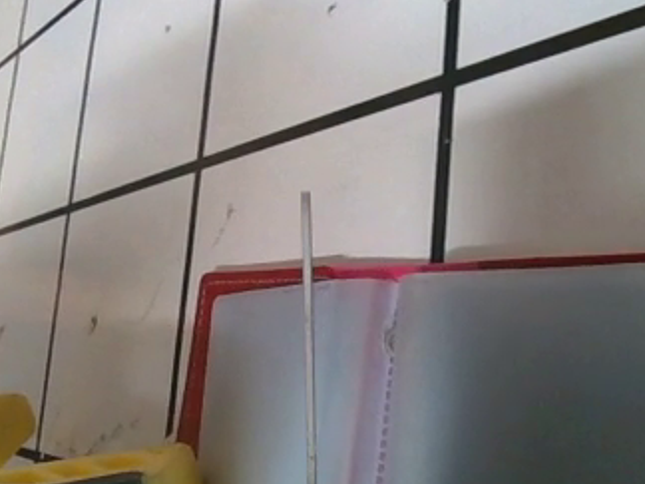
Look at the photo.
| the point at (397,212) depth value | 17 centimeters. |
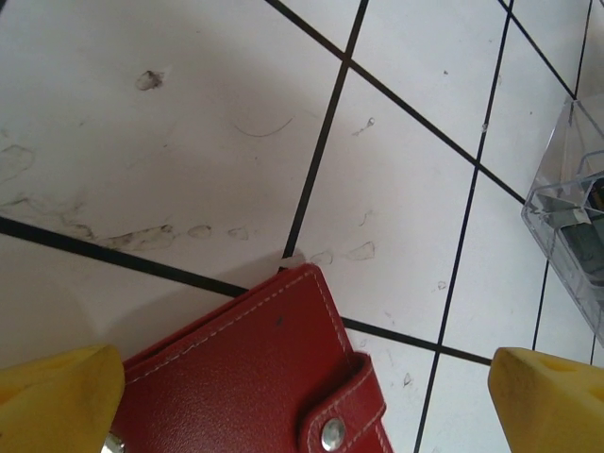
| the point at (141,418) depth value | 10 centimeters. |
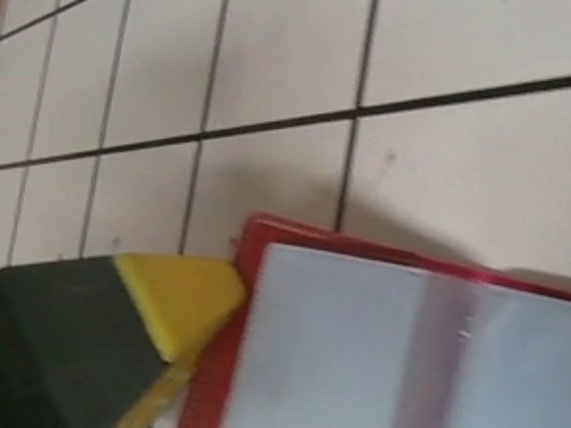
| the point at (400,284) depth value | 21 centimeters. |
